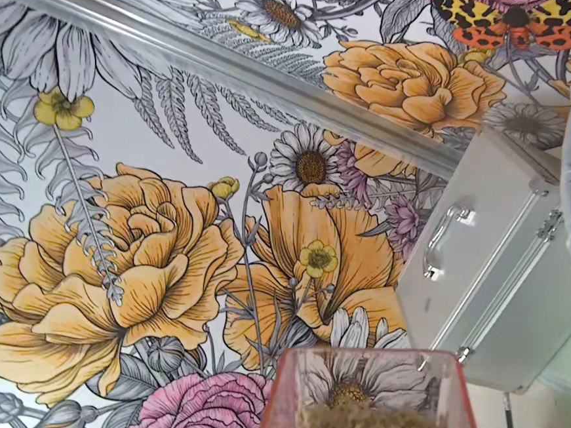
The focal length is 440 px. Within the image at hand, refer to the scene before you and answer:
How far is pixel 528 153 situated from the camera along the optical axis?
43.3 centimetres

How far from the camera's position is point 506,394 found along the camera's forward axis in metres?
0.537

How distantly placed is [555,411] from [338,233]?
403mm

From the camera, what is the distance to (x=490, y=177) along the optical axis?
0.460 meters

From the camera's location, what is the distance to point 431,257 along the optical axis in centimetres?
53.1

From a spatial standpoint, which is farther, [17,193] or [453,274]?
[17,193]

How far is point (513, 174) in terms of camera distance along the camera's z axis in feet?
1.386

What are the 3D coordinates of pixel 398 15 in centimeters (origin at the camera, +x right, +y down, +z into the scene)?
(12.3, -19.5, 46.7)

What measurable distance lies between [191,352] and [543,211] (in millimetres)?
527

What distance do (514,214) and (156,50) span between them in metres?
0.546

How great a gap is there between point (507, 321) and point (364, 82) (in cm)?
36.6

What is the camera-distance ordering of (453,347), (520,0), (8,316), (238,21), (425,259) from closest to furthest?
(520,0) < (453,347) < (425,259) < (238,21) < (8,316)

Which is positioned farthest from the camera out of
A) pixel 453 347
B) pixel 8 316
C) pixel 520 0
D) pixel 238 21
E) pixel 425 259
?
pixel 8 316

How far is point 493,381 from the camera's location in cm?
50.8

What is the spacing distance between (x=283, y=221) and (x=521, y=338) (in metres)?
0.394

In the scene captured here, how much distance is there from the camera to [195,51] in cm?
69.2

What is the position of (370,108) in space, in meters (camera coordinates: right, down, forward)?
(0.142, -0.158, 0.715)

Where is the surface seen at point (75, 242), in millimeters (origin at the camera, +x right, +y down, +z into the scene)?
(-284, 40, 675)

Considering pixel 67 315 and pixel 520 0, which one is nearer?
pixel 520 0

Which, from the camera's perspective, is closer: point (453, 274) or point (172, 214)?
point (453, 274)

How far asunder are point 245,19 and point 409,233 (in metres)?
0.411

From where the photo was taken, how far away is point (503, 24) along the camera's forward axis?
16.40 inches

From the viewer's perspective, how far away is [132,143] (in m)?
0.695
